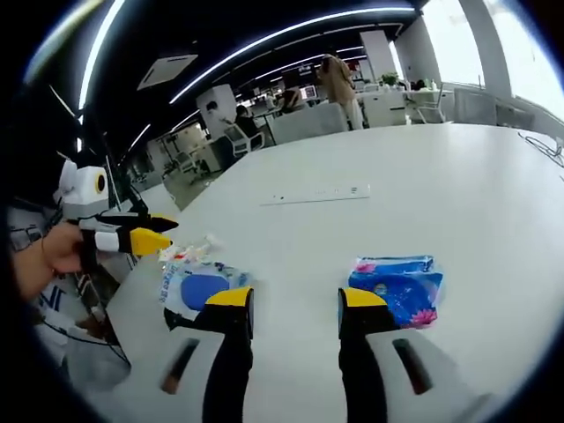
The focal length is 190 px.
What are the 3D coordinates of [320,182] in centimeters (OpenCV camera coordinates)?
(8.3, -6.7, 53.1)

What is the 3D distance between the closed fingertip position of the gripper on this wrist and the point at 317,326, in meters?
0.138

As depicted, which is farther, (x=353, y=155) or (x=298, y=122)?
(x=298, y=122)

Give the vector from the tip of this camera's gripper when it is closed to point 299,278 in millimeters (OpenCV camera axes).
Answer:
(1, 64, 163)

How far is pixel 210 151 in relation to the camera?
4004mm

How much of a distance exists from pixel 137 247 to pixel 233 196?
52.7 centimetres

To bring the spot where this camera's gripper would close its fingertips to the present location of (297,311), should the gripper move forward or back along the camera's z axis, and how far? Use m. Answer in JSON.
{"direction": "forward", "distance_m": 0.113}

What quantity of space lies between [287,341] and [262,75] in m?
6.064

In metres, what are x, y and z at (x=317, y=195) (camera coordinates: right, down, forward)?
(0.068, -0.028, 0.480)

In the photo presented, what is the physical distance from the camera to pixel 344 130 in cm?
101.2

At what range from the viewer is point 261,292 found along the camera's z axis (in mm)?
289

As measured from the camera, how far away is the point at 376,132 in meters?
0.763

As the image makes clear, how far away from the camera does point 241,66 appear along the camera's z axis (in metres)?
4.387

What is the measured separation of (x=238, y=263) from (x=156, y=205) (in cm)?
193.4

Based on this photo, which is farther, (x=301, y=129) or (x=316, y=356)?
(x=301, y=129)

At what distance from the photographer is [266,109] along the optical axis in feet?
10.625

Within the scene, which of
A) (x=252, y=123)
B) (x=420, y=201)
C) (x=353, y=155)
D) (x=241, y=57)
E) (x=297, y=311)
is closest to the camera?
(x=297, y=311)

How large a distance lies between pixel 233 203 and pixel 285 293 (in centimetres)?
41.7

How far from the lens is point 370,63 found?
12.675 feet

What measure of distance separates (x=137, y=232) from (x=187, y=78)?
17.231 feet

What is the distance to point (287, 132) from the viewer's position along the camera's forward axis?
1129 mm

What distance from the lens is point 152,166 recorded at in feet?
14.314

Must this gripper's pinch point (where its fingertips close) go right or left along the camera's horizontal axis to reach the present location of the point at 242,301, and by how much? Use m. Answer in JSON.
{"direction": "left", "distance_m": 0.036}

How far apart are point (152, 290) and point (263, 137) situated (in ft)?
9.907

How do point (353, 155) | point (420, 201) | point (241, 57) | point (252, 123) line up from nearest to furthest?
point (420, 201), point (353, 155), point (252, 123), point (241, 57)

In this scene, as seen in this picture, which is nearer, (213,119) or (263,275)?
(263,275)

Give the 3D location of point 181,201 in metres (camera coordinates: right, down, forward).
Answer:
(-2.294, -0.094, 3.417)
